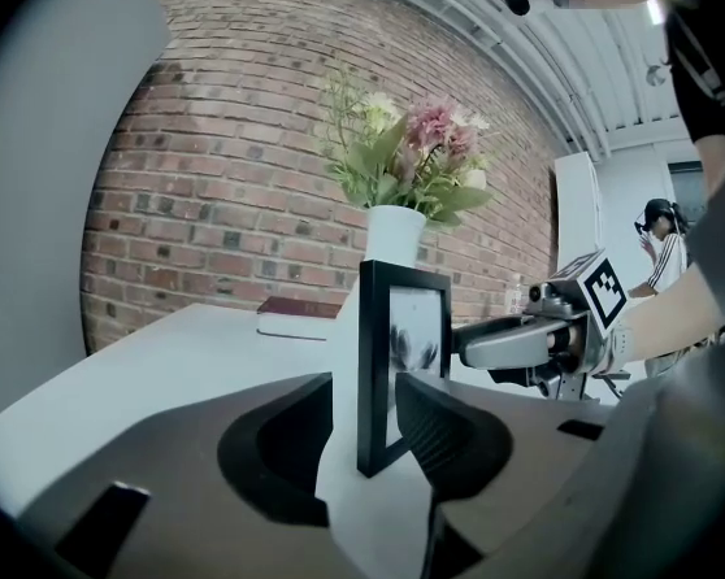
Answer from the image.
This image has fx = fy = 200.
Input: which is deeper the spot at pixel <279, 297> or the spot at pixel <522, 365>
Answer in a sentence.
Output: The spot at pixel <279, 297>, it's more distant.
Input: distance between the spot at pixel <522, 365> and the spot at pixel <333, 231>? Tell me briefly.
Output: Roughly 489 mm in a straight line.
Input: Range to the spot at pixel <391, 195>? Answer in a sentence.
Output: It's about 159 mm away.
